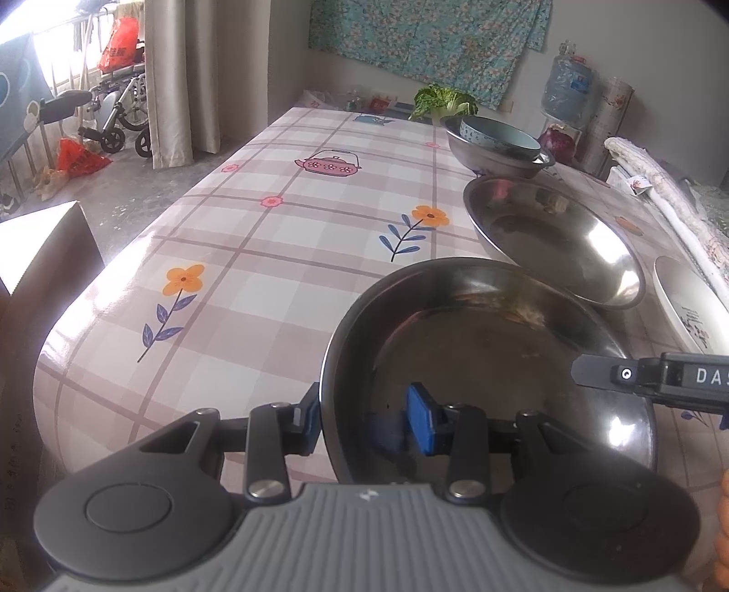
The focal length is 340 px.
Prompt: Report the point-to-point distance between point column 258, row 262 and point column 285, row 87.
[1] 572.4 cm
[2] 180.6 cm
[3] 321.5 cm
[4] 101.4 cm
Response: 2

Prompt: Let me know the depth of point column 251, row 132.
[1] 74.0 cm
[2] 324.0 cm
[3] 154.9 cm
Response: 3

Prompt: What is the depth value of point column 285, row 87?
[1] 154.3 cm
[2] 330.4 cm
Response: 1

Prompt: need distance point column 343, row 124 to point column 248, row 385
[1] 28.2 cm
[2] 44.8 cm
[3] 71.3 cm
Response: 2

Prompt: Am I right that point column 258, row 262 is closer to the camera than point column 295, row 389, or not?
[1] Yes
[2] No
Response: 2

